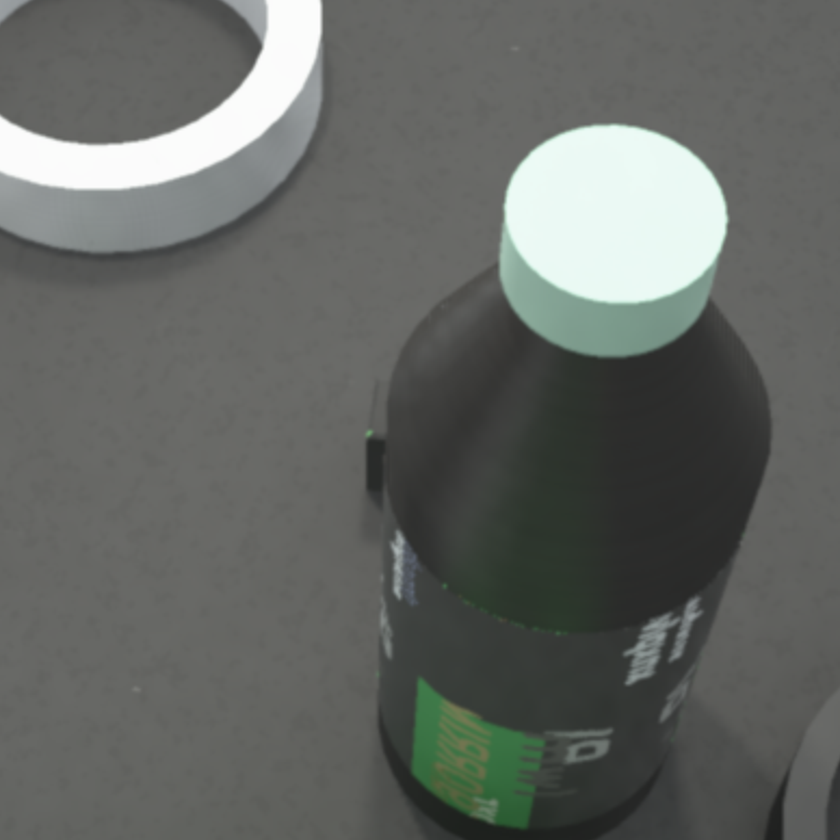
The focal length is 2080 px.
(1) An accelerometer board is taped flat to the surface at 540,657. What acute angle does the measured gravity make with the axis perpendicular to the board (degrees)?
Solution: 90°.
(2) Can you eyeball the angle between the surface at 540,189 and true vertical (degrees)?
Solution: 90°.
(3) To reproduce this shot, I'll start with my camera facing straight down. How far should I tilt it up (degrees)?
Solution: 32°.
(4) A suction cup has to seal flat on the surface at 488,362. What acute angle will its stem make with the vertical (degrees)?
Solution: 63°.
